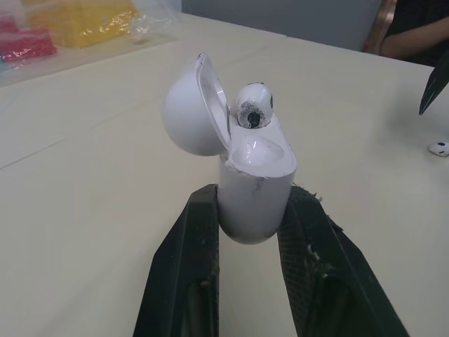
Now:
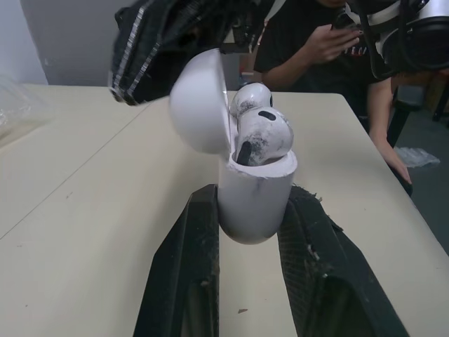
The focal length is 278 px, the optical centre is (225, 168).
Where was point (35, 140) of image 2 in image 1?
[167, 50]
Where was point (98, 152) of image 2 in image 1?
[216, 70]
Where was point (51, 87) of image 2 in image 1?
[184, 15]
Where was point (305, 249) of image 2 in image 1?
on the gripper
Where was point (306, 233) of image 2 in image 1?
on the gripper
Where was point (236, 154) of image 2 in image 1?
moved
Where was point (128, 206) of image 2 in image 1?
hidden
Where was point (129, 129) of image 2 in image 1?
[246, 59]
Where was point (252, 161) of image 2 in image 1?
moved
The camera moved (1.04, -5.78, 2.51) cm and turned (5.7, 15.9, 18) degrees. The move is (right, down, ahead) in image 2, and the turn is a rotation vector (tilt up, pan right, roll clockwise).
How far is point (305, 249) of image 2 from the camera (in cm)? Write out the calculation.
Same point in image 1: it moves with the camera, so can't triangulate
Depth ≈ 6.3 cm
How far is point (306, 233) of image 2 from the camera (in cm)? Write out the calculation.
Same point in image 1: it moves with the camera, so can't triangulate
Depth ≈ 6.5 cm
